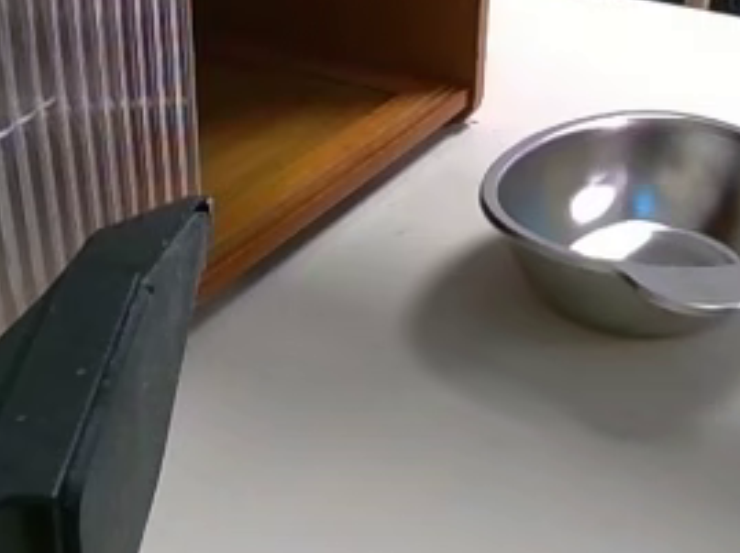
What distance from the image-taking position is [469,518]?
29.5 centimetres

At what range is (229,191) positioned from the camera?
0.402m

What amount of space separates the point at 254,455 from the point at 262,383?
0.034m

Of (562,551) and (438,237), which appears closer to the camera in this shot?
(562,551)

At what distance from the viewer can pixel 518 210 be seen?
0.388 meters

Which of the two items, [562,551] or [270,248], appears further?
[270,248]

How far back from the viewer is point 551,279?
0.360 meters

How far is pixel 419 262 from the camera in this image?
40.5 cm

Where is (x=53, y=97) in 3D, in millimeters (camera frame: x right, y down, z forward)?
(-77, -44, 269)

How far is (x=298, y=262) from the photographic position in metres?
0.404

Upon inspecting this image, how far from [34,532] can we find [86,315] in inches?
0.69

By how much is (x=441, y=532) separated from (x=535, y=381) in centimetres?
7.3

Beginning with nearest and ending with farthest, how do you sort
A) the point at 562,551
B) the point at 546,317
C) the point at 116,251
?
the point at 116,251, the point at 562,551, the point at 546,317

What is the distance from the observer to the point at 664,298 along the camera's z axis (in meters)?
0.326

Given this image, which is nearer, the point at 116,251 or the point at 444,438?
the point at 116,251

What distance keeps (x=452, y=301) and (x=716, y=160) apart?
121mm

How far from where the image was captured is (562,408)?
1.097 feet

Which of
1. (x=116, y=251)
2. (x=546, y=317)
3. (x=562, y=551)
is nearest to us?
(x=116, y=251)

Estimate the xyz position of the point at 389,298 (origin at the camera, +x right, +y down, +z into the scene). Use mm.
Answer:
(7, 7, 386)

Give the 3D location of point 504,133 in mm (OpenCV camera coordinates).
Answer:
(64, -68, 502)

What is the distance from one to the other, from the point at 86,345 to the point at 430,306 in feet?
0.996

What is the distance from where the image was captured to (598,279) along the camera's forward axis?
342 millimetres
